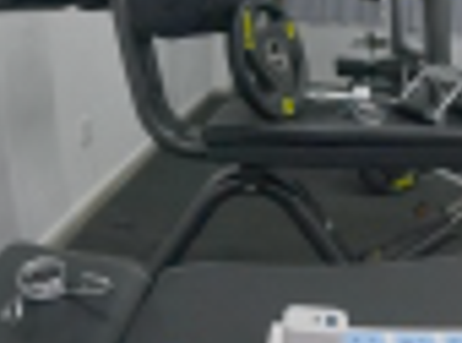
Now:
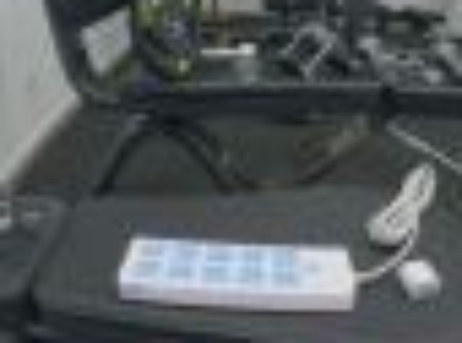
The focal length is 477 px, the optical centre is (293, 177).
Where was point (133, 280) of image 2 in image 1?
out of view
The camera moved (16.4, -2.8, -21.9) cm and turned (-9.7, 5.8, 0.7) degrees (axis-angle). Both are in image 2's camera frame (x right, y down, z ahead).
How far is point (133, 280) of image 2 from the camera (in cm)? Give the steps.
In image 1: out of view, so can't triangulate
Depth by eye: about 55.7 cm
